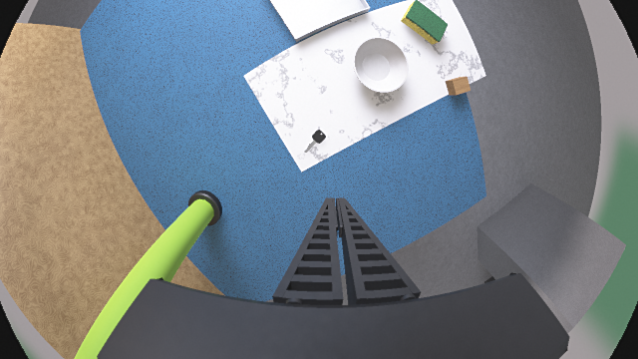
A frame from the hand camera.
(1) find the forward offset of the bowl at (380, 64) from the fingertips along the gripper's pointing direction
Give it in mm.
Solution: 306
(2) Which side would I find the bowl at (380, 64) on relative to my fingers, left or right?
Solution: right
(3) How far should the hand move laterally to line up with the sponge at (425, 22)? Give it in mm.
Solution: right by 204
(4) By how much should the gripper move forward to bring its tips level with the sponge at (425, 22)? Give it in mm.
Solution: 283
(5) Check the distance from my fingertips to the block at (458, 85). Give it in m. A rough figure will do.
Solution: 0.43
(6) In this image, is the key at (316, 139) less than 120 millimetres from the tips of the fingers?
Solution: No.
